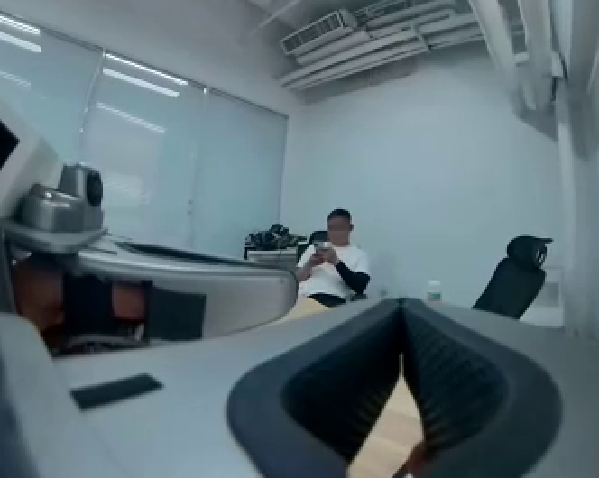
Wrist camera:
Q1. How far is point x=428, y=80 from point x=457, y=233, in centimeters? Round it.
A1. It's about 156 cm.

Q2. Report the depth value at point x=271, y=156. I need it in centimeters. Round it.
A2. Maybe 335 cm.

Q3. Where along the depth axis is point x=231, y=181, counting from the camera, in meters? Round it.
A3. 3.09 m.

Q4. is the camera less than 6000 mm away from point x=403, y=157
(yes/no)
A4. yes

